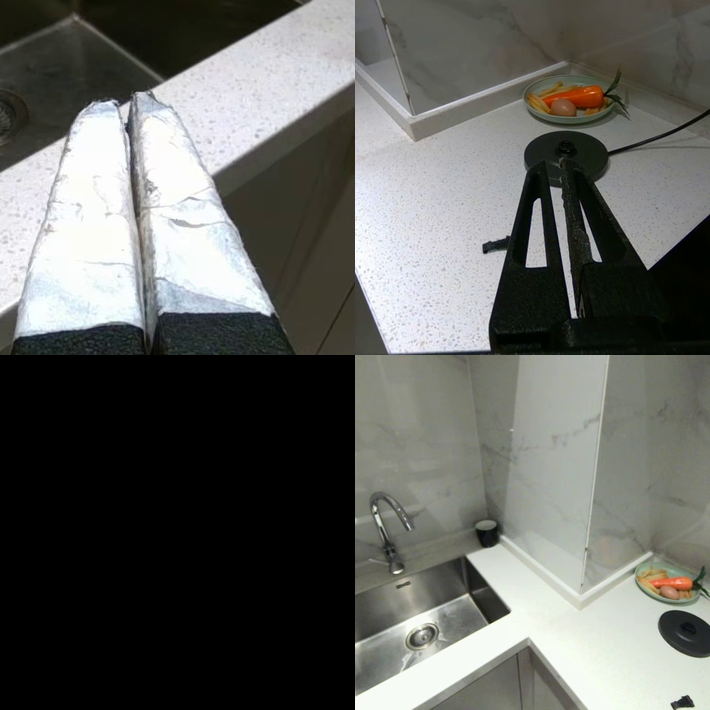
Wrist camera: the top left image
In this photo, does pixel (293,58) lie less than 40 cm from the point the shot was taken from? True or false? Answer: false
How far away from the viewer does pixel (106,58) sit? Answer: 86.2 cm
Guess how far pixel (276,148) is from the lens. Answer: 49.8 cm
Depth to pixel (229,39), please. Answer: 71.8 cm
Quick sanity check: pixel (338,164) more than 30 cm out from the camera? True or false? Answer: true
